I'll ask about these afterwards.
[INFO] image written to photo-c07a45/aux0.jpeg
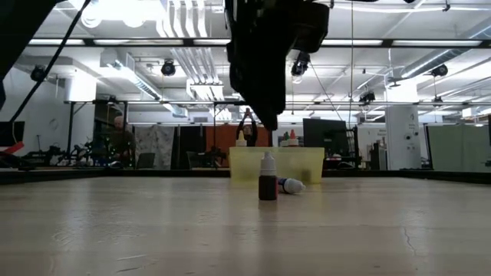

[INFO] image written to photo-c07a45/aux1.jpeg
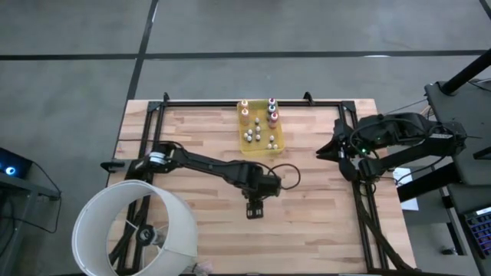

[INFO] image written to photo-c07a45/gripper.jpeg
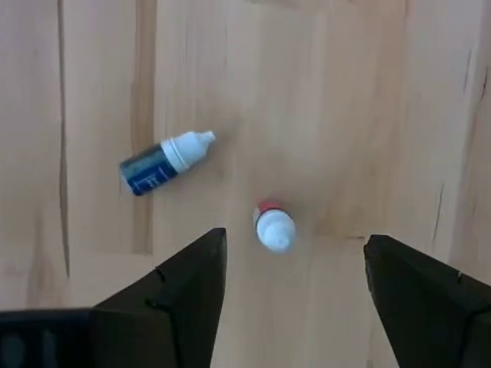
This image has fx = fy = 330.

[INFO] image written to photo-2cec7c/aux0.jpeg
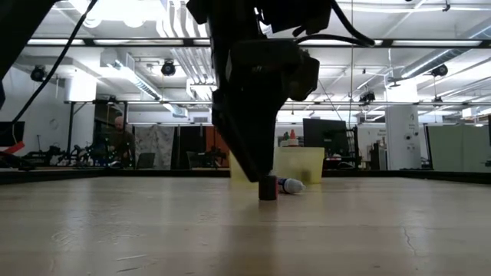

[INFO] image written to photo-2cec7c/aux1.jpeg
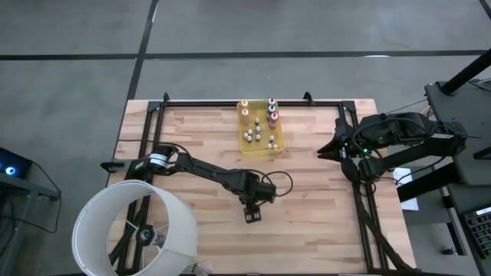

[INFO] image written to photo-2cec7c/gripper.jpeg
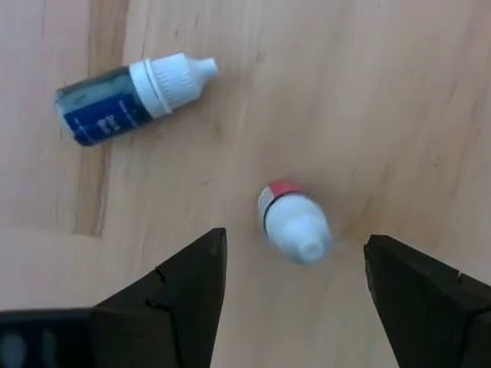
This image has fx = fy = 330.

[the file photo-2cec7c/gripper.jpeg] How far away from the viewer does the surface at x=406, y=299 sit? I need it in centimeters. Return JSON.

{"answer_cm": 7.8}

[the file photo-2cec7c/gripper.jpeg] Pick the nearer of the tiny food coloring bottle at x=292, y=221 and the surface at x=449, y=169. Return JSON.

{"answer": "tiny food coloring bottle at x=292, y=221"}

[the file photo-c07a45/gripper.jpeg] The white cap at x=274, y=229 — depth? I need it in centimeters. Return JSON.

{"answer_cm": 15.0}

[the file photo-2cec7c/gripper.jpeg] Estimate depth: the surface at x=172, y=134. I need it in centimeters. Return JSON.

{"answer_cm": 11.9}

